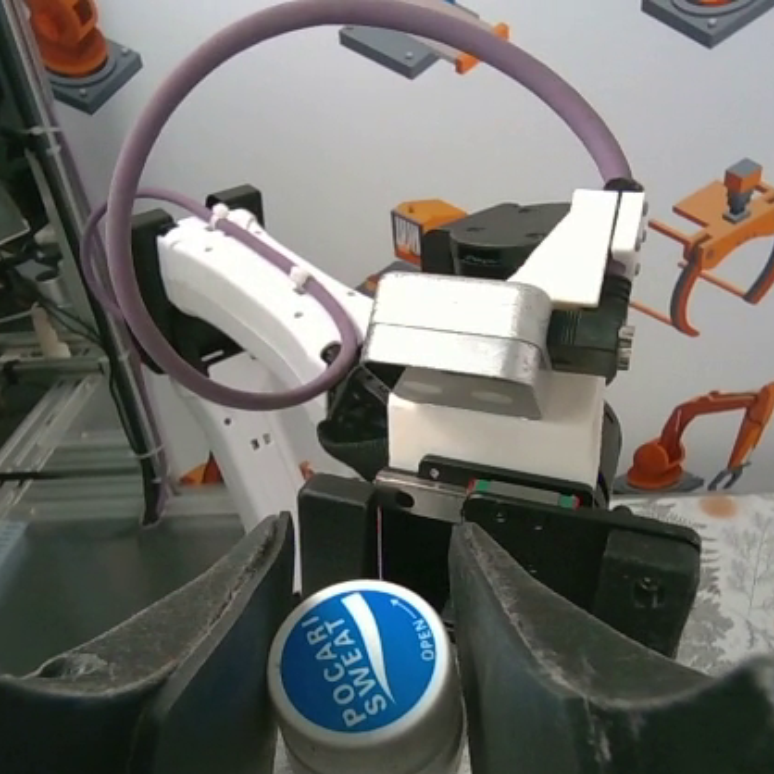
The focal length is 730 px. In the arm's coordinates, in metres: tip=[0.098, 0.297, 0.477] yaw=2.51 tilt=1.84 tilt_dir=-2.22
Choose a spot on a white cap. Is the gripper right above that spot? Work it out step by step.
White cap: at (365, 695)
Spot straight below the gripper: below the image
Error right in the image ≈ 0.000 m
Error up in the image ≈ -0.041 m (measured parallel to the ground, though from here the point appears above the landing spot)
Image right, in the arm's axes = (cos(yaw), sin(yaw)) = (cos(2.51), sin(2.51)) = (-0.807, 0.590)
Image up, in the arm's axes = (-sin(yaw), cos(yaw)) = (-0.590, -0.807)
Move = error right × image right + error up × image up = 0.000 × (-0.807, 0.590) + (-0.041) × (-0.590, -0.807) = (0.024, 0.033) m
New position = tip + move = (0.098, 0.297) + (0.024, 0.033) = (0.122, 0.330) m
Length of the move = √(0.024² + 0.033²) = 0.041 m
Lined up (within 0.02 m)? 0.041 ≥ 0.02, so no
